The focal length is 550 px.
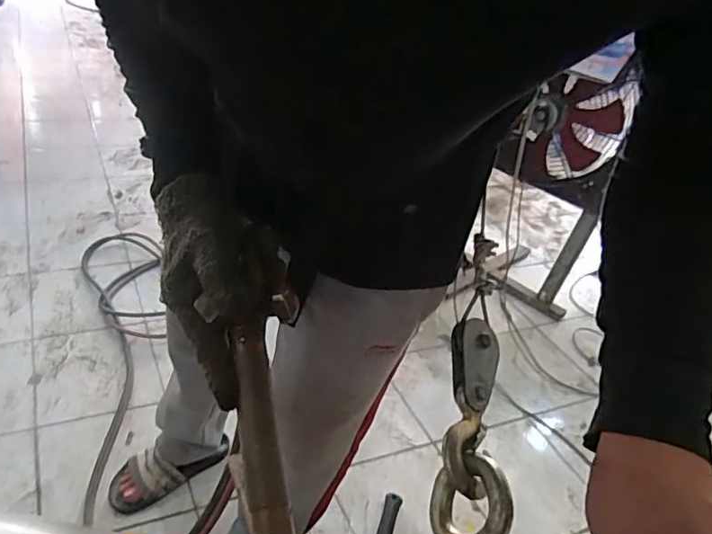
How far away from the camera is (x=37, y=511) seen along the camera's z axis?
1065 mm

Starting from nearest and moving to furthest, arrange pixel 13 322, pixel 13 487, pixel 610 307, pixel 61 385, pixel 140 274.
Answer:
pixel 610 307
pixel 13 487
pixel 61 385
pixel 13 322
pixel 140 274

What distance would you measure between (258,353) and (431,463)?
3.614ft

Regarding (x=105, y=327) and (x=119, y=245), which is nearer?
(x=105, y=327)

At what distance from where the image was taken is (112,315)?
157.1 centimetres

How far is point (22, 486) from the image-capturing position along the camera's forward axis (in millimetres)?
1109

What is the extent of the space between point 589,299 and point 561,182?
527 mm

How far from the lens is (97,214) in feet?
6.713

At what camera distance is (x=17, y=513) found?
3.469 ft

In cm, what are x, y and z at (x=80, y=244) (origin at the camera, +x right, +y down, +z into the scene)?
(-99.1, -8.2, 186.4)

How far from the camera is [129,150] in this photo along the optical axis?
260.0cm

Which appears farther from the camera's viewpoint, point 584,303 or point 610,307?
point 584,303

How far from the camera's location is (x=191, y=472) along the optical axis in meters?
1.175

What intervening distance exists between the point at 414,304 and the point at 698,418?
0.947 feet

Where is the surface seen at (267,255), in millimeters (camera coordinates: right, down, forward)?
(-71, -8, 425)

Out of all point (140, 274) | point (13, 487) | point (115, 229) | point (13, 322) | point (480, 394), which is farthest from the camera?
point (115, 229)

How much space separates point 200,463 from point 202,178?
0.957 m

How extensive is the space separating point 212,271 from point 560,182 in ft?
5.453

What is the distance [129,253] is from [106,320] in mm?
374

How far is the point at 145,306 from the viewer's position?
5.384 feet

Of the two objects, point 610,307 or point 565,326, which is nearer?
point 610,307

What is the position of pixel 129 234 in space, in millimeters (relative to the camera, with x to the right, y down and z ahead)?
(-847, -122, 1963)

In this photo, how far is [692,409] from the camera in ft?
1.086
